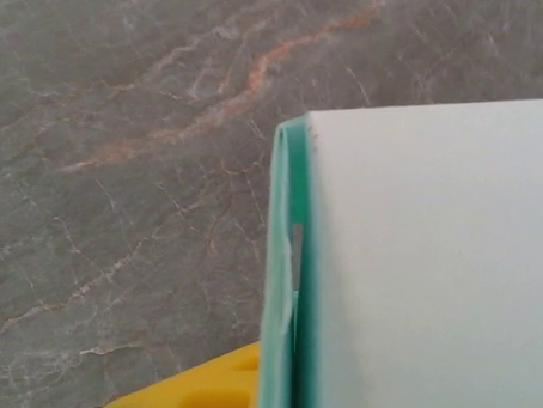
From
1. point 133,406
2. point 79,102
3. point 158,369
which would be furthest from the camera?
point 79,102

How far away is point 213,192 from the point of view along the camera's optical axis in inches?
8.40

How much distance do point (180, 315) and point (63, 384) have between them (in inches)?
2.01

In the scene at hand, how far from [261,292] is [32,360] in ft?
0.31

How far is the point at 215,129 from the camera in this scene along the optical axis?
221 millimetres

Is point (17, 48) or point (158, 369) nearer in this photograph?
point (158, 369)

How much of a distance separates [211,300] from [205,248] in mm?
23

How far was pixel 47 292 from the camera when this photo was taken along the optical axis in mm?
199

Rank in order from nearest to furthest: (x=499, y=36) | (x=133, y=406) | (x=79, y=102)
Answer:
1. (x=133, y=406)
2. (x=79, y=102)
3. (x=499, y=36)

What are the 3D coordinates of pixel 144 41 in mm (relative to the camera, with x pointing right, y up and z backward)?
(-62, 80, -230)

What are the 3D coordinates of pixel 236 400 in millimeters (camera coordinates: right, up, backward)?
(-5, -30, -73)

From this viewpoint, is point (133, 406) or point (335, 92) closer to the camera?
point (133, 406)

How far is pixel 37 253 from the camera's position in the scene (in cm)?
20.3

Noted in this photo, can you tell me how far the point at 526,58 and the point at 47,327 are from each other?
0.868ft

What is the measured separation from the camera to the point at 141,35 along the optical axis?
0.23 meters

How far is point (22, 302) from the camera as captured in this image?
19.8 cm

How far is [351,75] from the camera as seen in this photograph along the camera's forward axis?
232 mm

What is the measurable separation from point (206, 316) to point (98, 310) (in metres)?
0.04

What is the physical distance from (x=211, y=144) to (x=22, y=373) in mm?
121

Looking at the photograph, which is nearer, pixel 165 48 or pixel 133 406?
pixel 133 406

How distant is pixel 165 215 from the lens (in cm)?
21.0

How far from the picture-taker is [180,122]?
0.22 metres

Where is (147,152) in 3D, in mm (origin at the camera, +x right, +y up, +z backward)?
(-56, 24, -216)
